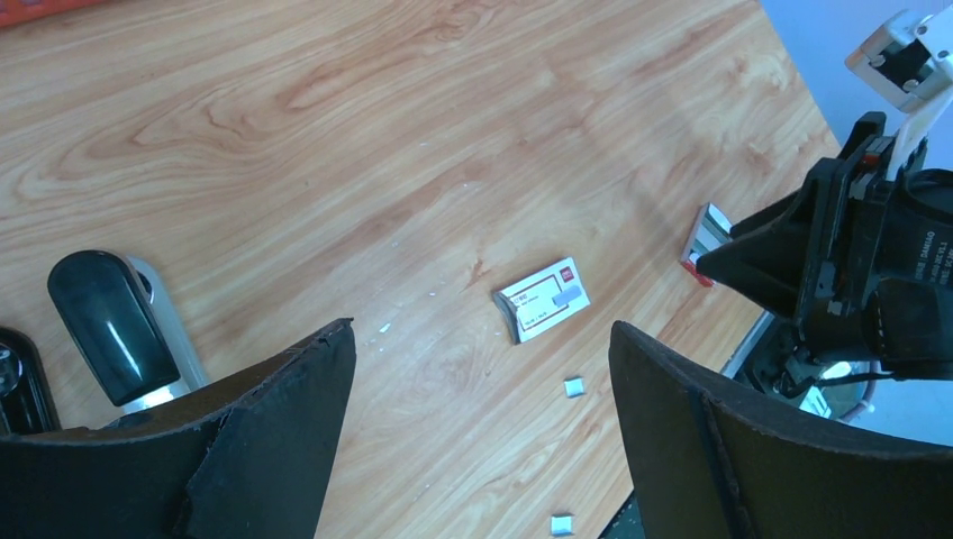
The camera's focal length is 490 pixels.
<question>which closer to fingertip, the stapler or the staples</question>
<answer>The stapler.</answer>
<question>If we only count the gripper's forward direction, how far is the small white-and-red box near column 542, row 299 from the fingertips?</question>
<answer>Approximately 121 millimeters.</answer>
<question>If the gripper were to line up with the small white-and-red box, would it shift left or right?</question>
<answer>Right.</answer>
